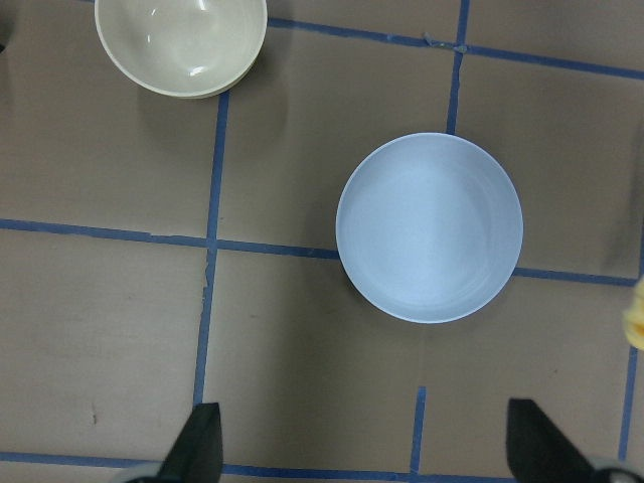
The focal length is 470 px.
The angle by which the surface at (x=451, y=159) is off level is 32 degrees.
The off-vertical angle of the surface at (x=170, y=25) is 80 degrees.
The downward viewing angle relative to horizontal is 85 degrees.
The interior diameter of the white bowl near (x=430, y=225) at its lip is 8 inches.
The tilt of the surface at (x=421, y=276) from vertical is 89 degrees.
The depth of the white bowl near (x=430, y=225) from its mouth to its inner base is 1 inch.
